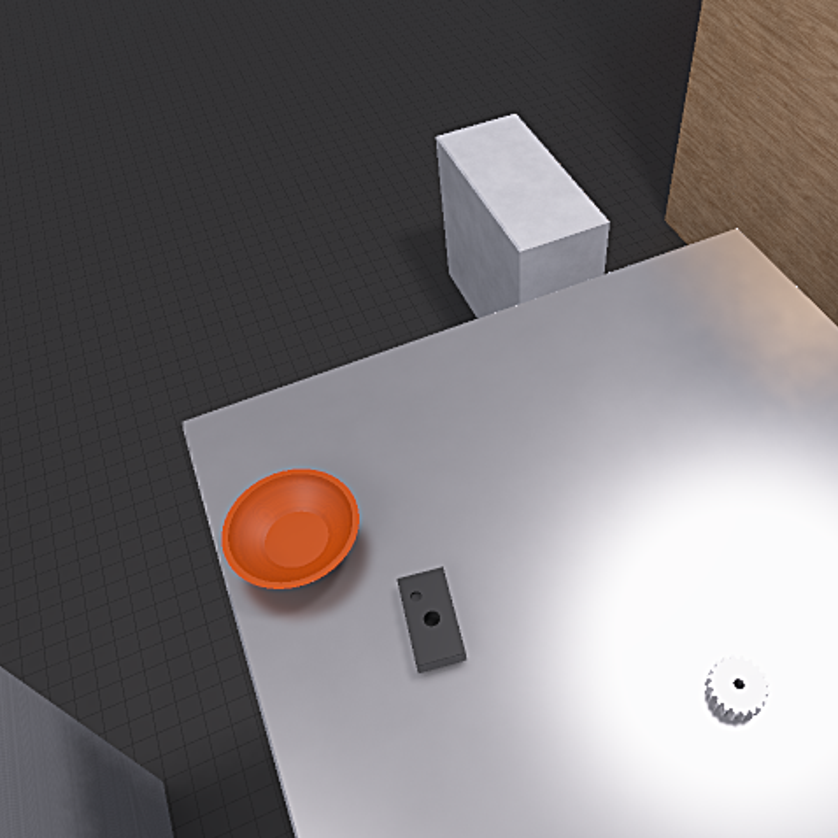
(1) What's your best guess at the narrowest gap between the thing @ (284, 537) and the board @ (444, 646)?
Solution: about 4.0 cm
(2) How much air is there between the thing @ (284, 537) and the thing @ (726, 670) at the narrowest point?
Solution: about 26.2 cm
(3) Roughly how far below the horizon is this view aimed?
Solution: about 52 degrees
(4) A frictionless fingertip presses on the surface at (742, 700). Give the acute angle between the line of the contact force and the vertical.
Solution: about 1 degree
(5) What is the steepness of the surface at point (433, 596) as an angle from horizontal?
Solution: about 0 degrees
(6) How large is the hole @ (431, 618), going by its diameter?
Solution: about 1.2 cm
